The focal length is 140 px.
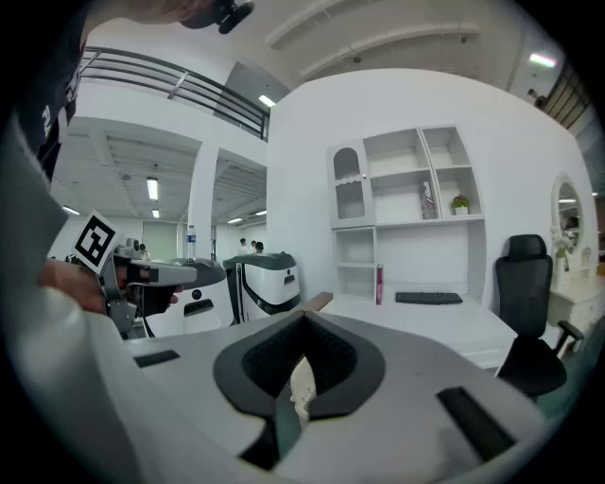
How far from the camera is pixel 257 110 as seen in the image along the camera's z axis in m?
2.21

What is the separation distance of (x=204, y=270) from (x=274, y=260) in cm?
59.2

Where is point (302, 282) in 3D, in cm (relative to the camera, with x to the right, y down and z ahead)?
(0.1, 51.3, 157.0)

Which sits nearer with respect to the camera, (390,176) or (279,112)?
(390,176)

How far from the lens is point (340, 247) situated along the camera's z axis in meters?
1.09

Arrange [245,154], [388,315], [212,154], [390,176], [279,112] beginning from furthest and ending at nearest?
[279,112], [245,154], [212,154], [390,176], [388,315]

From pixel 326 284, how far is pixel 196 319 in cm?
114.0

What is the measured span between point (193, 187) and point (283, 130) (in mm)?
1538

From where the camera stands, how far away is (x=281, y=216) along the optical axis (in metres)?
1.82

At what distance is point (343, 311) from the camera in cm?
78.2

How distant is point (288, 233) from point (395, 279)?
1227 millimetres

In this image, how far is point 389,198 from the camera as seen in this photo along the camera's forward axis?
3.362ft

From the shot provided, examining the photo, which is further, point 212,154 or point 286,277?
point 212,154

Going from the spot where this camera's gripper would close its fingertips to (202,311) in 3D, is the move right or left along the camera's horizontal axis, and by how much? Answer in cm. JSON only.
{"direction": "left", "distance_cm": 55.0}

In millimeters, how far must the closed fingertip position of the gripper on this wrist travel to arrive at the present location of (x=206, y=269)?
826

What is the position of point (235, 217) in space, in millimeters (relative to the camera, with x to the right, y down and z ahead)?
(-2681, -768, 5358)

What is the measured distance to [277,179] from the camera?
6.236 feet

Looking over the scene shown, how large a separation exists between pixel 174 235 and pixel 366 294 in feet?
22.87

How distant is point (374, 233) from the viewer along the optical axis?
84.5cm

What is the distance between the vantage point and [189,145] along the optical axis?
128.0 cm

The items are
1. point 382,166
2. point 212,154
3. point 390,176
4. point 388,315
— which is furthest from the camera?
point 212,154

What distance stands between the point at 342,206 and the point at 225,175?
2748 mm

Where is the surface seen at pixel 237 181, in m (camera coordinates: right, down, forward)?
(-1.485, -1.281, 2.960)

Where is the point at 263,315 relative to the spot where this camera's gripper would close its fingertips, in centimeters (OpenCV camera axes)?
(-31.9, 59.2, 95.6)

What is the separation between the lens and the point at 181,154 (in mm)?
1662

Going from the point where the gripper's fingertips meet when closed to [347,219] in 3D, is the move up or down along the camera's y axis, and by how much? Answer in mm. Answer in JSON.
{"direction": "up", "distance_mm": 172}

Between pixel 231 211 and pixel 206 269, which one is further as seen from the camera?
pixel 231 211
